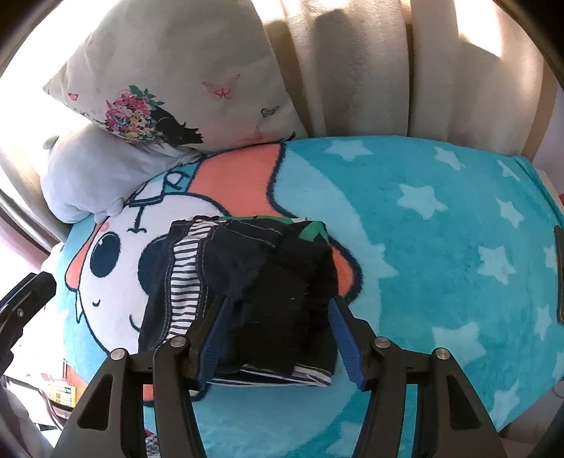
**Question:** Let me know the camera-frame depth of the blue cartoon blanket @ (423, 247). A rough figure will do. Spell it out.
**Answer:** Eighteen centimetres

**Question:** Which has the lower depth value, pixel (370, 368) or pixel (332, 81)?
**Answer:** Pixel (370, 368)

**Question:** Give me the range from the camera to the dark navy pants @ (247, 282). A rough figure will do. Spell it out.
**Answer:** Fifteen centimetres

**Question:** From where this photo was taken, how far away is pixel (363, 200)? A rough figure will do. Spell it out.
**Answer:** Twenty-two centimetres

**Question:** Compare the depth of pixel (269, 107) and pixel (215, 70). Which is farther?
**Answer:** Pixel (269, 107)

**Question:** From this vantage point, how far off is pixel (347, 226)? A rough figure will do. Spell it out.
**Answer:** Twenty-one centimetres

